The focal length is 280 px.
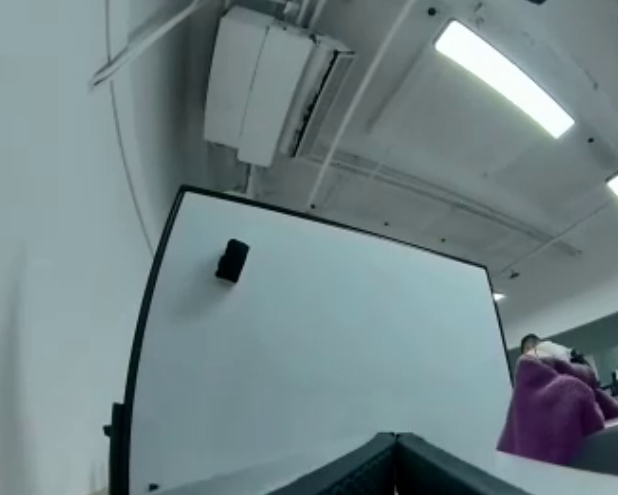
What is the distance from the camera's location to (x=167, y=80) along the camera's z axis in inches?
63.54

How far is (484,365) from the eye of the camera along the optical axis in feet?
2.698

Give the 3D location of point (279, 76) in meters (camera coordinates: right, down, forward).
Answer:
(-0.213, -1.017, 1.678)

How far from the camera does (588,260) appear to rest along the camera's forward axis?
3.537m

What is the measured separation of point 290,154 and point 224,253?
5.439 ft

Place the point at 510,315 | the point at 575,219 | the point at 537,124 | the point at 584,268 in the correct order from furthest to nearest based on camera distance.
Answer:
the point at 510,315 → the point at 584,268 → the point at 575,219 → the point at 537,124

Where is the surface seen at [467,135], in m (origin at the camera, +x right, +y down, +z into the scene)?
(1.477, -1.161, 2.482)

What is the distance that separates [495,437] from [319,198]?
310.6cm

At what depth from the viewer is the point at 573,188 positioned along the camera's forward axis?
105.75 inches

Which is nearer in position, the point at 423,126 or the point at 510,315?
the point at 423,126

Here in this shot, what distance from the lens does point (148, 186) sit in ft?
5.862

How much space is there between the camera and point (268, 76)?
1.680 metres

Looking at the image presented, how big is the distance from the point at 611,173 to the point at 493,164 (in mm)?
1719

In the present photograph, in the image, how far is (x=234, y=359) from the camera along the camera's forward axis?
63.3 cm

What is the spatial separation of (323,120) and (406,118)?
92.5 centimetres

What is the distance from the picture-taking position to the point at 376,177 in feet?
9.673

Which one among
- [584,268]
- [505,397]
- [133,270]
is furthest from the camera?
[584,268]

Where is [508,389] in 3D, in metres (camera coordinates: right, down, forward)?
(0.716, 0.520, 0.793)

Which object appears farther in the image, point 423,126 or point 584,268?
point 584,268

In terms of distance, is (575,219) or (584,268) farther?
(584,268)

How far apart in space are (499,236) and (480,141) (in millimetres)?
1944

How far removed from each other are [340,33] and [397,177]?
1518mm

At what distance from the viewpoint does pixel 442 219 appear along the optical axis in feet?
11.739
